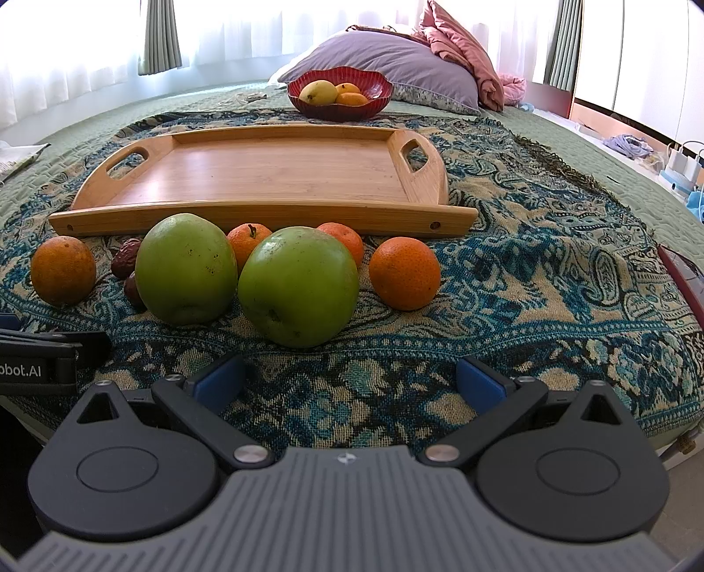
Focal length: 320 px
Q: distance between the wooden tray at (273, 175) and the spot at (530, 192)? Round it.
About 0.28 metres.

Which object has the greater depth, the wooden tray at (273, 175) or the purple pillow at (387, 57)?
The purple pillow.

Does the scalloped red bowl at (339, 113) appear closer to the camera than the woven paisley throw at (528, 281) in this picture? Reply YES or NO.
NO.

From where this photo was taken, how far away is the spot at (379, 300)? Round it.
About 0.18 metres.

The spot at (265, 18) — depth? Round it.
About 1.27 metres.

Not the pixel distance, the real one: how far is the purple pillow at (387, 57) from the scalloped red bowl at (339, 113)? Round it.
About 0.51 metres.

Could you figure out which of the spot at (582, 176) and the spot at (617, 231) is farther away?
The spot at (582, 176).

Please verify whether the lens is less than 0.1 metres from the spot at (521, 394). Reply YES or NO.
YES.

